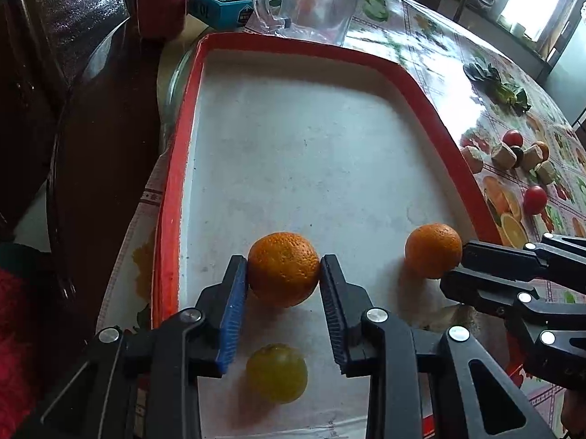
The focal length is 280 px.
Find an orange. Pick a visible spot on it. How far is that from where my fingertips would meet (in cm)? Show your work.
Where the fingertips would meet: pixel (282, 264), depth ~ 13.1 cm
Orange: pixel (283, 269), depth ~ 11.1 cm
Ahead = object depth - fingertip depth = 11.1 - 13.1 = -2.0 cm
Right of the fingertips ~ 0.0 cm
Down from the fingertips ~ -0.3 cm
Total distance = sqrt(ahead**2 + right**2 + down**2) = sqrt((-2.0)**2 + 0.0**2 + (-0.3)**2) = 2.0 cm
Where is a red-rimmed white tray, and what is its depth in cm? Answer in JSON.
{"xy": [431, 108], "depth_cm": 22.1}
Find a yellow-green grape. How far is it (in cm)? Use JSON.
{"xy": [277, 373], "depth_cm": 9.2}
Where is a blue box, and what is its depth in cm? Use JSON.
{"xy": [224, 4], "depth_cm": 26.5}
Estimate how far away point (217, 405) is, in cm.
9.5
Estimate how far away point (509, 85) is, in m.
0.39
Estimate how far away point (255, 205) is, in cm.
16.1
